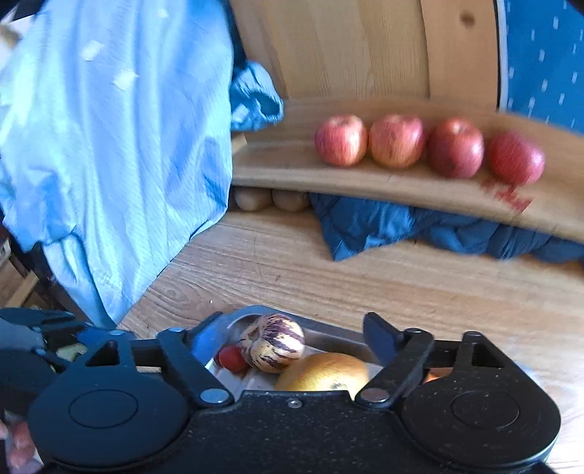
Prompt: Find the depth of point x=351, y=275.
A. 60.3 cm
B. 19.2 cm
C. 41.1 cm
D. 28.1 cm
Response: D. 28.1 cm

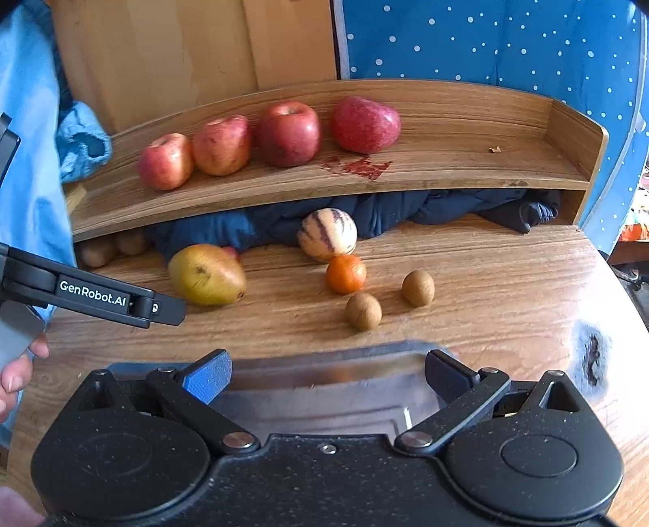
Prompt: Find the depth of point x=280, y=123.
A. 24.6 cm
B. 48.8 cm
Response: A. 24.6 cm

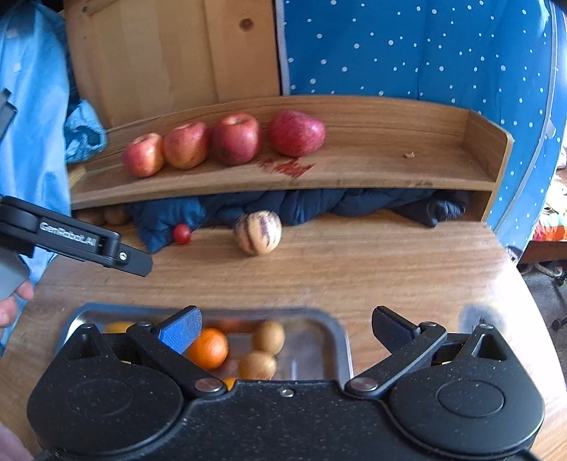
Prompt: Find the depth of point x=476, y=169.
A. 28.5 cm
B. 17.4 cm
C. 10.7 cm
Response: A. 28.5 cm

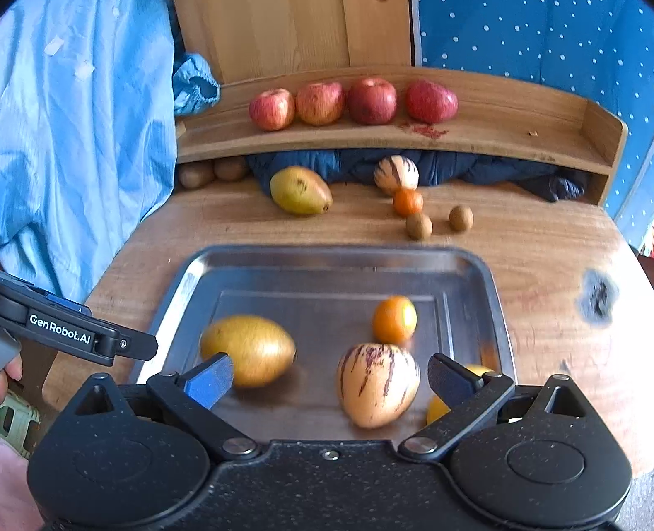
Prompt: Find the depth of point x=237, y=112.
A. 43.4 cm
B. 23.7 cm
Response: A. 43.4 cm

